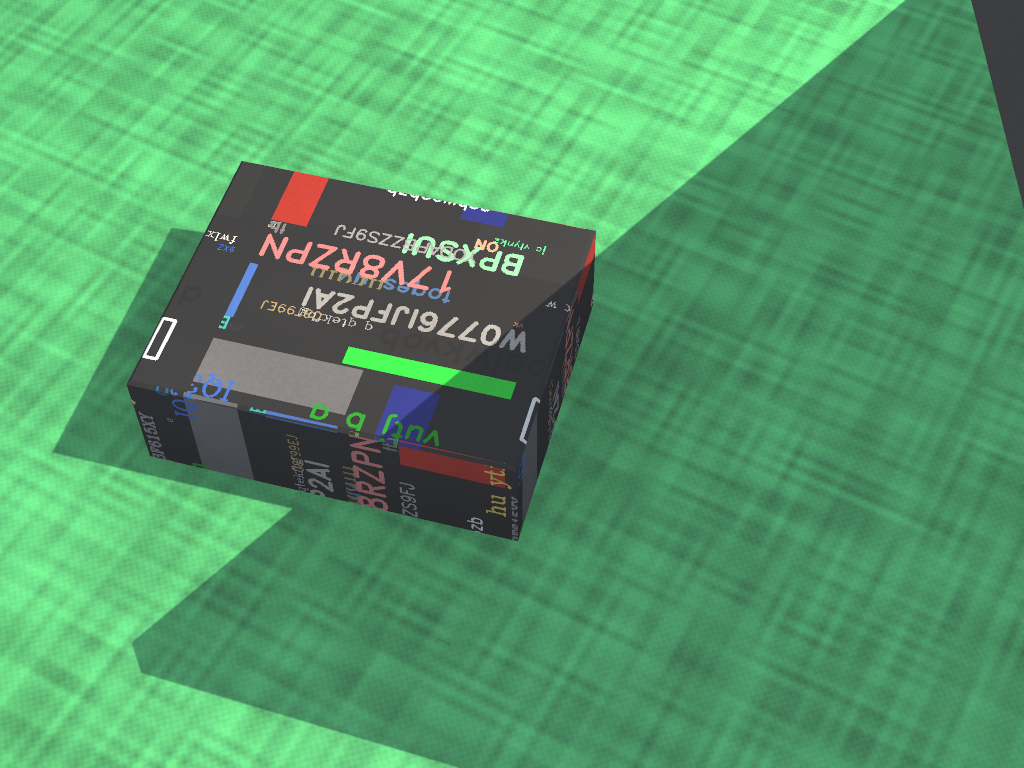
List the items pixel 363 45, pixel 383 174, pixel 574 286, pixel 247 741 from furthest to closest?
pixel 363 45 > pixel 383 174 > pixel 574 286 > pixel 247 741

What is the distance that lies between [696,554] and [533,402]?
48 millimetres

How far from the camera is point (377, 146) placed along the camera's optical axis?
0.418 m

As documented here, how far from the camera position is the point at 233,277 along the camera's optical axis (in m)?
0.356

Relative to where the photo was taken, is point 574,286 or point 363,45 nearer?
point 574,286

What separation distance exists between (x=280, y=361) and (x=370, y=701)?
7.2cm

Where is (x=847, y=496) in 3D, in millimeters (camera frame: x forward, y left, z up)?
(354, -71, -24)

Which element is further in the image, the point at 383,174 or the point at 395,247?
the point at 383,174

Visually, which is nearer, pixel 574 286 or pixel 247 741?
pixel 247 741

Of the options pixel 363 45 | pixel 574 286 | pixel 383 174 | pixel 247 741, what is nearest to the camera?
pixel 247 741

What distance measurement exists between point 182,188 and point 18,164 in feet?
0.141

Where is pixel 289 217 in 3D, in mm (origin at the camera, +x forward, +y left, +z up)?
(366, 49, 37)

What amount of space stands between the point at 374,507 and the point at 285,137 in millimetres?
115

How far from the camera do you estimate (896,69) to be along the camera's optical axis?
0.433 m

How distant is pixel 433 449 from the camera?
0.329 meters

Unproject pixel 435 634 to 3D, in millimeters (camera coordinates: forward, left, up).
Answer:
(336, 15, -51)

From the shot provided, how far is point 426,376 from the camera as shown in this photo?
34.0 cm

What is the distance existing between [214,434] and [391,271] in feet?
0.168

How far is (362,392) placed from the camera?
0.338 meters

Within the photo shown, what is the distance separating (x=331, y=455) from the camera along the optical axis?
1.117 ft

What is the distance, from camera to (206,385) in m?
0.339

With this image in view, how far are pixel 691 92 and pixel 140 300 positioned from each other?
15.0cm

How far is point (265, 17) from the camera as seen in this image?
17.60 inches
